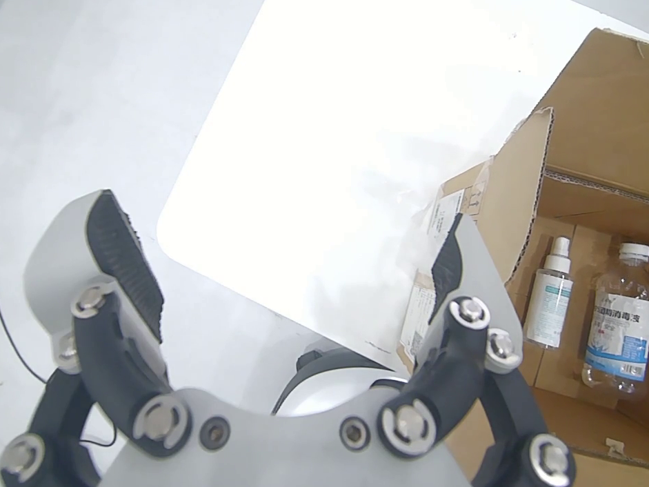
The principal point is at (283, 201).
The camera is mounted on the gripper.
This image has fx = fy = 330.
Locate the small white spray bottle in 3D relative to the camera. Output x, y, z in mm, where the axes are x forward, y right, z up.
(388, 319, -113)
